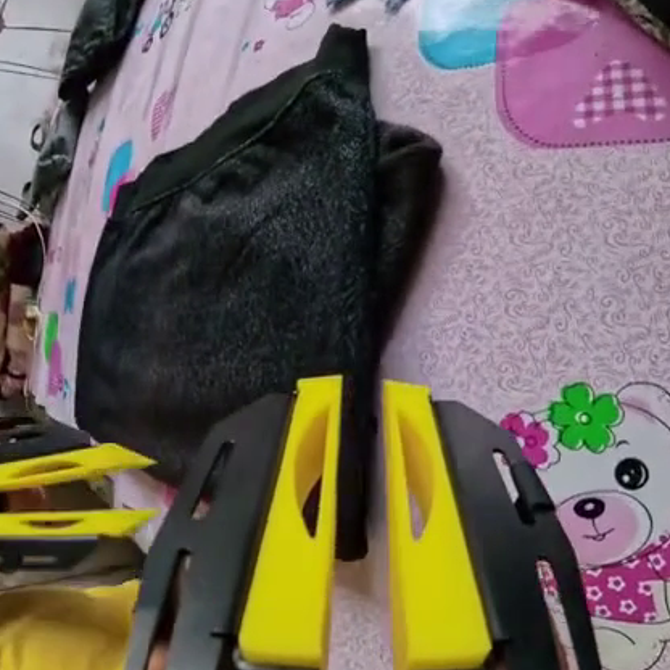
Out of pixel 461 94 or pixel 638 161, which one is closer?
pixel 638 161

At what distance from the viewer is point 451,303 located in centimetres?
22.9

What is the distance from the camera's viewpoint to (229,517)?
0.08 meters

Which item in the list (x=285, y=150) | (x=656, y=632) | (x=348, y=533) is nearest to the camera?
(x=656, y=632)

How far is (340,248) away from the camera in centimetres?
24.1

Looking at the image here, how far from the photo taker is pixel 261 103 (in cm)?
33.2

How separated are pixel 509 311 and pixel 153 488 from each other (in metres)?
0.39

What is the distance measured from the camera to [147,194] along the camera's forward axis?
480 millimetres

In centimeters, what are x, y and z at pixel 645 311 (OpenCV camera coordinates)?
(13.0, -1.3, 16.3)

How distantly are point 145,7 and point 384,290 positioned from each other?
3.113ft

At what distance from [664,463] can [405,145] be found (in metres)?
0.20

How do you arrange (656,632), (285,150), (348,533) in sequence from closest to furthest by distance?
(656,632) → (348,533) → (285,150)

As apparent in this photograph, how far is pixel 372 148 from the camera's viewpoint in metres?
0.24

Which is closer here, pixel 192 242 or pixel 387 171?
pixel 387 171

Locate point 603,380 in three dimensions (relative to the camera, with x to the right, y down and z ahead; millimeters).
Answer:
(115, 18, 172)

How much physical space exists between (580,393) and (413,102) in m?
0.20

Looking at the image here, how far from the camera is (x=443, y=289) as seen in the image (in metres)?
0.23

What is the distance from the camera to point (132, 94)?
688 mm

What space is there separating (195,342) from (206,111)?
10.48 inches

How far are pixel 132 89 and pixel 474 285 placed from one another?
2.493 ft

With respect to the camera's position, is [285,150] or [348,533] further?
[285,150]

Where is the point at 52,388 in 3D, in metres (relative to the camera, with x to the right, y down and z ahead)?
(-0.605, 0.102, 0.856)

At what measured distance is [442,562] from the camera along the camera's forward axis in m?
0.07
